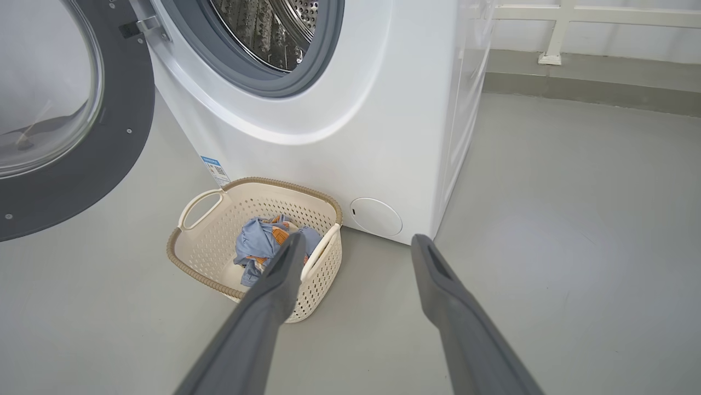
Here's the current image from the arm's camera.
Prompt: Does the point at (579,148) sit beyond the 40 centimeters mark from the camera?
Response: Yes

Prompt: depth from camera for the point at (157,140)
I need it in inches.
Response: 41.8 inches

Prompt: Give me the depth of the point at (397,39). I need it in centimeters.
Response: 28.3 centimeters

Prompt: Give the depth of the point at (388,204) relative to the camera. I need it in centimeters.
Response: 46.5 centimeters

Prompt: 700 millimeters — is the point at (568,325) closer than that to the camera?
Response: Yes

